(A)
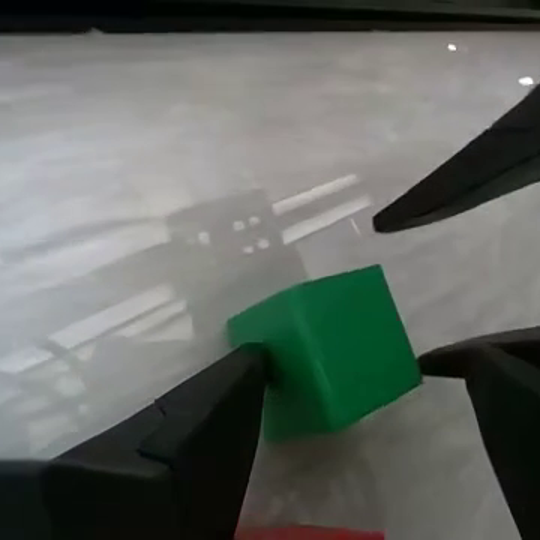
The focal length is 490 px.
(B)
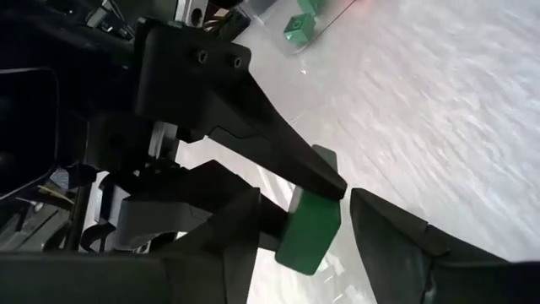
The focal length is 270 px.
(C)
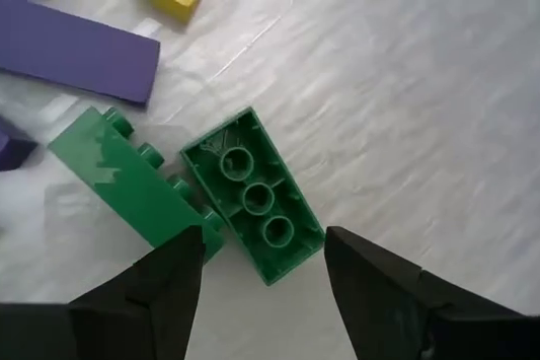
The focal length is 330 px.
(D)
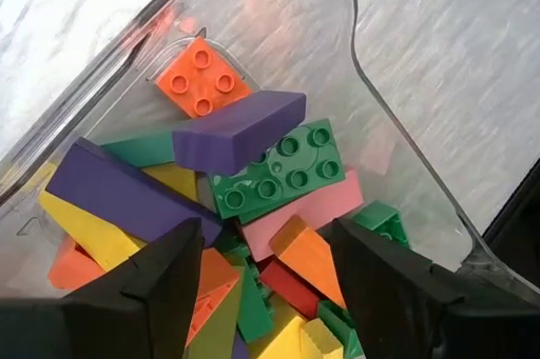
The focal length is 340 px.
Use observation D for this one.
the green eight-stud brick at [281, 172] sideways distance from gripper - Right 16mm.
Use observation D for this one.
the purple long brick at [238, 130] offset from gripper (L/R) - Left 6mm.
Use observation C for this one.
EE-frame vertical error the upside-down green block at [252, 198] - Up 5mm.
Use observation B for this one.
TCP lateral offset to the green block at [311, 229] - Right 3mm.
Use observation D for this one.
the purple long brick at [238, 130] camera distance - 115mm.
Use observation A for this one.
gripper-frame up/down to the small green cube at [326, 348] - Up 9mm.
